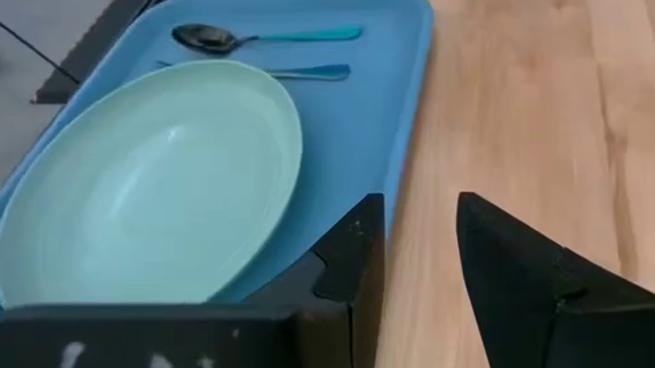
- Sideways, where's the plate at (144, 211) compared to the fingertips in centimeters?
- Roughly 21.0 cm left for the plate.
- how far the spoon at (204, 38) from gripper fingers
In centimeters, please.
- About 43.5 cm straight-line.
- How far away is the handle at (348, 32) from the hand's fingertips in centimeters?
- Distance is 35.7 cm.
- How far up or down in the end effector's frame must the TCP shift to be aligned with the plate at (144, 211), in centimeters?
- It's 12.3 cm down in the gripper's frame.
